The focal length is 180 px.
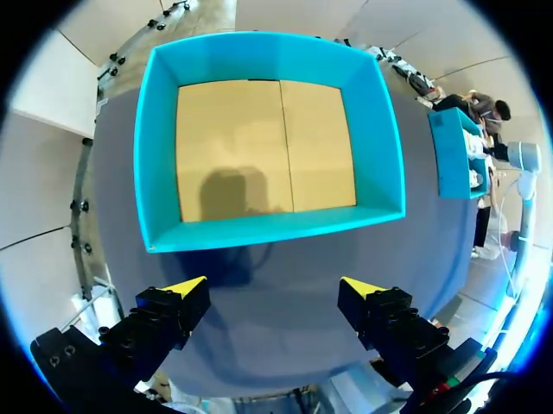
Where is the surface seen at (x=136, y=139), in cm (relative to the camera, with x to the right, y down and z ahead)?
(-16.4, -8.5, 15.8)

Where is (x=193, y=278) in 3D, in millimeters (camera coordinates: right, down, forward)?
(-164, 135, 327)

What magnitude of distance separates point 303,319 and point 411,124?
63.7 cm

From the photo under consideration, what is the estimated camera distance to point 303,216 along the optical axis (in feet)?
0.956

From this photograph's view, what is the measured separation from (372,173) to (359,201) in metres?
0.076

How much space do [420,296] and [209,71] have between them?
94.6 cm

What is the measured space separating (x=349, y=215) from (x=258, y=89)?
0.962ft

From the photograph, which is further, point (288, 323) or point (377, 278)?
point (377, 278)

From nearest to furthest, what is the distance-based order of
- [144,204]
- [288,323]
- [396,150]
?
[144,204]
[396,150]
[288,323]

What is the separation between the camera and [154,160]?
0.666 feet

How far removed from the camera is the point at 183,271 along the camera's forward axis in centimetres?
32.1

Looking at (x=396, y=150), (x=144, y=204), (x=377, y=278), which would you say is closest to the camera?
(x=144, y=204)

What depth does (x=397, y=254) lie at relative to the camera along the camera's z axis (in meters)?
0.425

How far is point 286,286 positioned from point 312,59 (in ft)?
1.482

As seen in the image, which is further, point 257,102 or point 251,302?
point 251,302

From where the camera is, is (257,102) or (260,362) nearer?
(257,102)

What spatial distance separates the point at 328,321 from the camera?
0.401 m

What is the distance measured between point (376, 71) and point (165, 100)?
36.4 centimetres

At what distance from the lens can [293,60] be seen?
24.1cm

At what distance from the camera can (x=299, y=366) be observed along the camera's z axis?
409mm

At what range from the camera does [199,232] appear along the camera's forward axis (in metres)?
0.232

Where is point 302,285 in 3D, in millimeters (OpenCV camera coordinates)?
(61, 161, 373)

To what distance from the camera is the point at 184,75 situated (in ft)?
0.778
